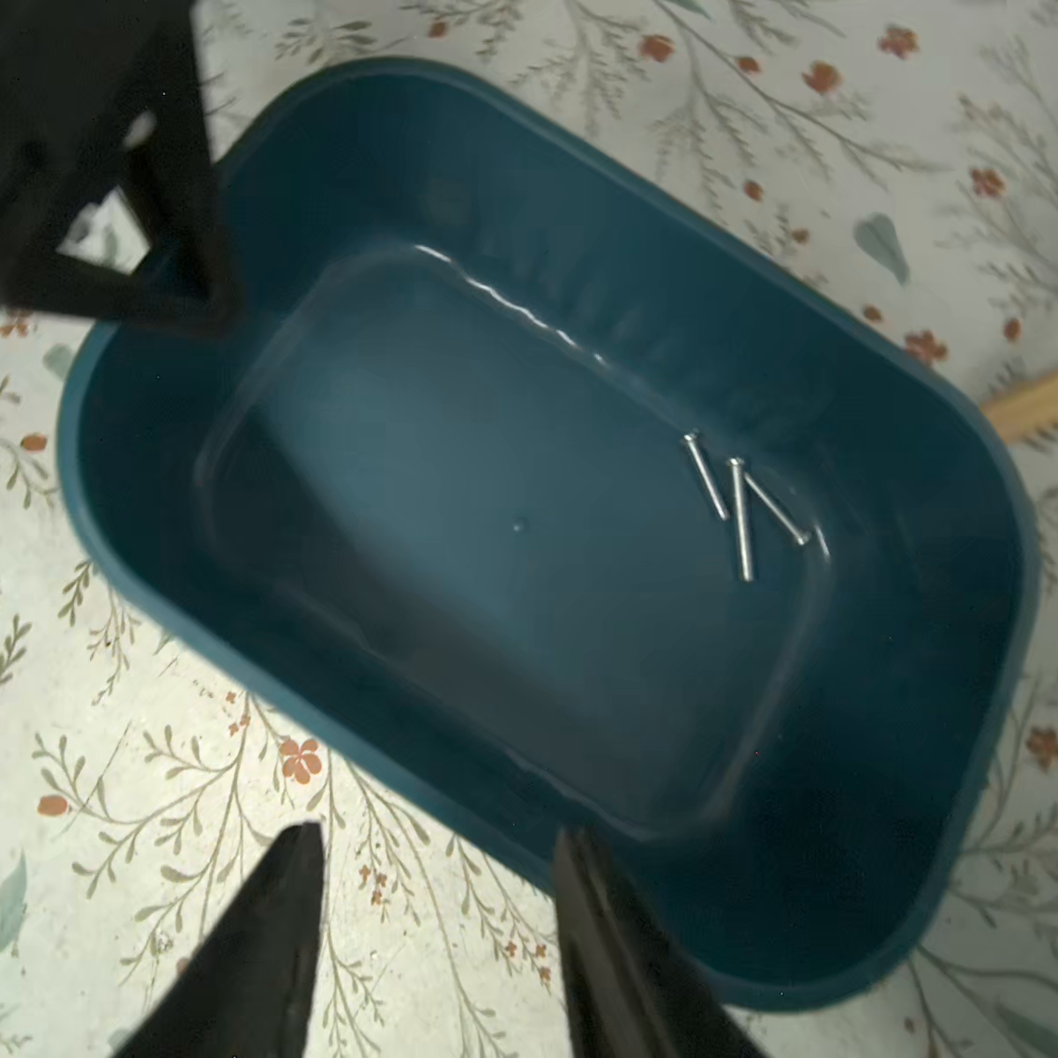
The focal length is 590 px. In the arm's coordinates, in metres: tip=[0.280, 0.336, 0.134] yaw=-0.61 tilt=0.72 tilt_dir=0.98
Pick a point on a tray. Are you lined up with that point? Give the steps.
Tray: at (391, 494)
Going straight down, the gripper lands at: (456, 807)
Offset right in the picture ≈ -0.024 m
Offset up in the picture ≈ 0.089 m
Picture right, in the arm's axes = (cos(yaw), sin(yaw)) = (cos(-0.61), sin(-0.61)) = (0.820, -0.573)
Picture up, in the arm's axes = (-sin(yaw), cos(yaw)) = (0.573, 0.820)
Move = offset right · picture right + offset up · picture up = -0.024 · (0.820, -0.573) + 0.089 · (0.573, 0.820) = (0.031, 0.087) m
Goal = tip + move = (0.280, 0.336) + (0.031, 0.087) = (0.311, 0.423) m
Distance to move = √(0.031² + 0.087²) = 0.092 m
Lined up (within 0.02 m)? 0.092 ≥ 0.02, so no
